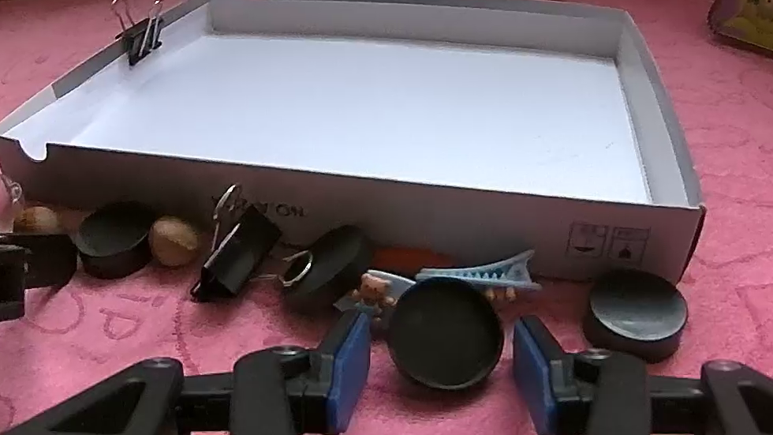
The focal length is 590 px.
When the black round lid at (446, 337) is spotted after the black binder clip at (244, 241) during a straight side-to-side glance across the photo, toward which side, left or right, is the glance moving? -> Right
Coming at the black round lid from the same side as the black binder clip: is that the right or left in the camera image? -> Left
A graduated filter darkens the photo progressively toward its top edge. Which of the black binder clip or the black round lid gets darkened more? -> The black binder clip
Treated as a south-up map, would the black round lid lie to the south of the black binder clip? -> No
